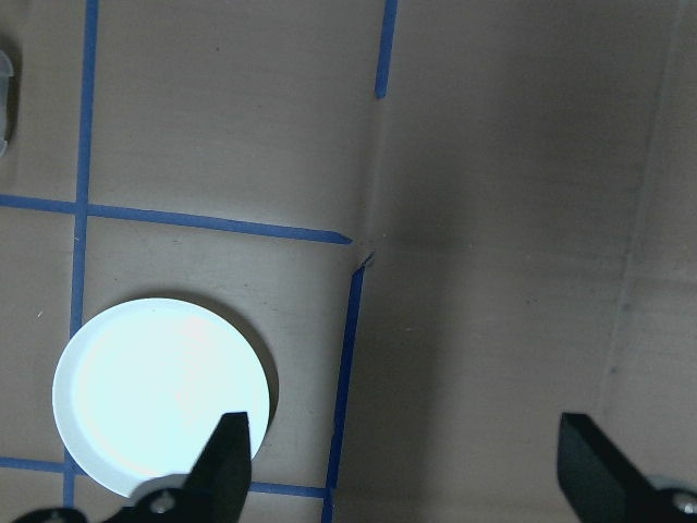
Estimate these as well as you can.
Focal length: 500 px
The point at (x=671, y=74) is 0.0 centimeters above the table.
